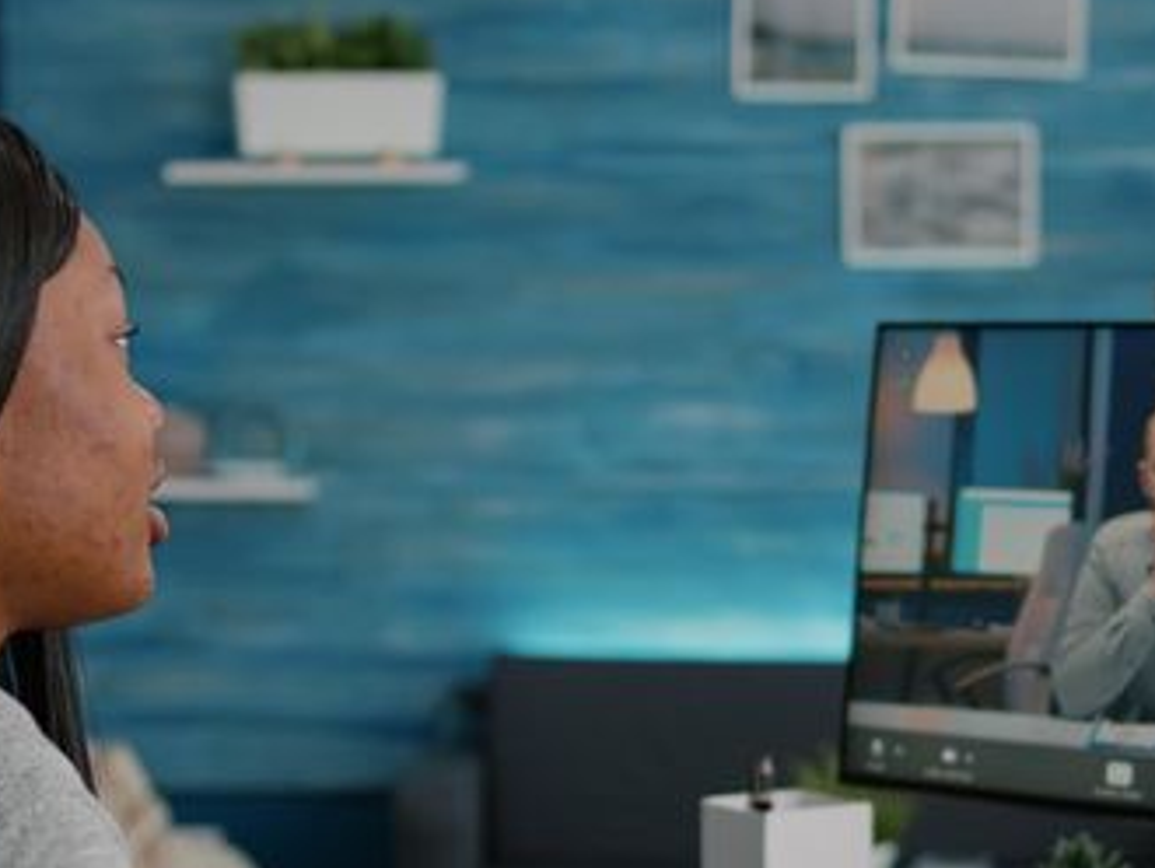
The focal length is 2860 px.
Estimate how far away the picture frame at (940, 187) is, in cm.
530.9
